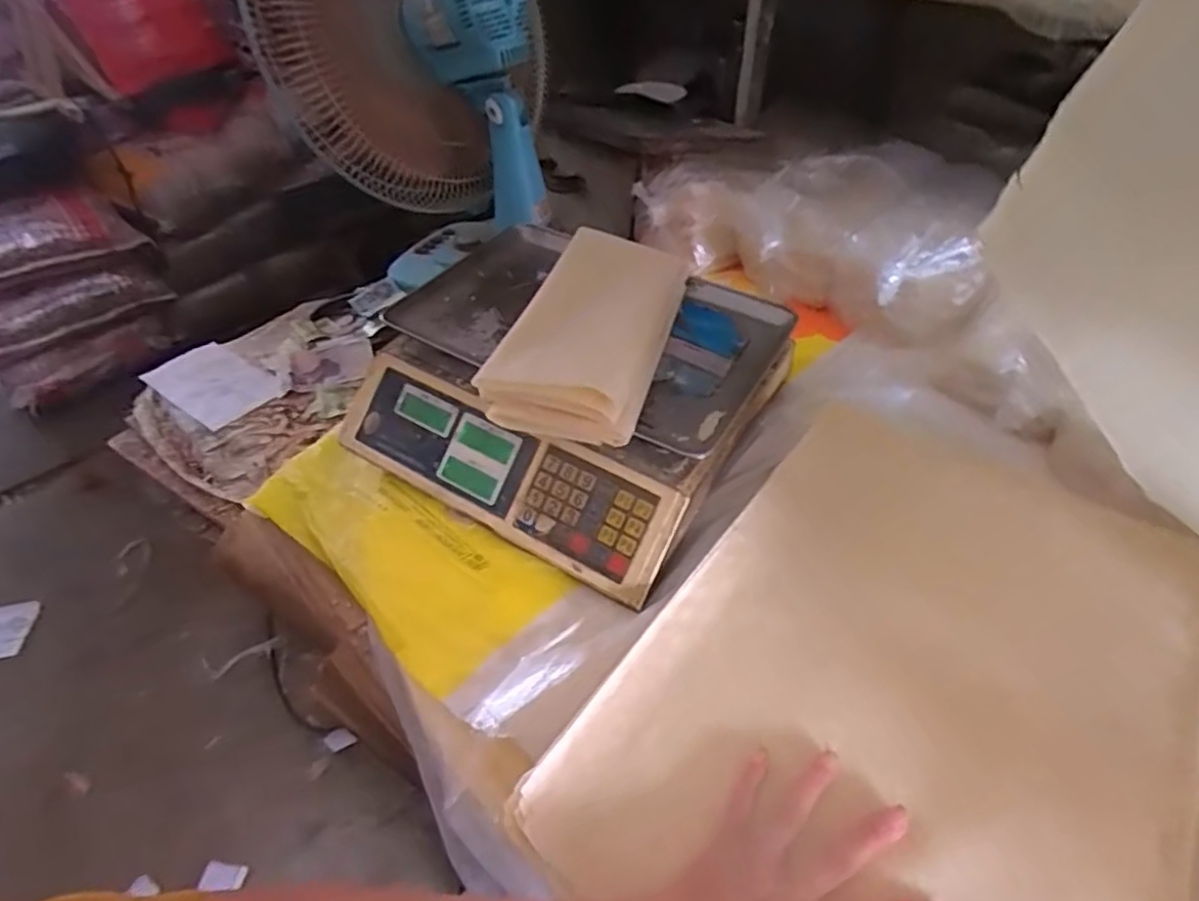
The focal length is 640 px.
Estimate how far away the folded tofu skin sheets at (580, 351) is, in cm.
54.5
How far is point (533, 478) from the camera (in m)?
0.553
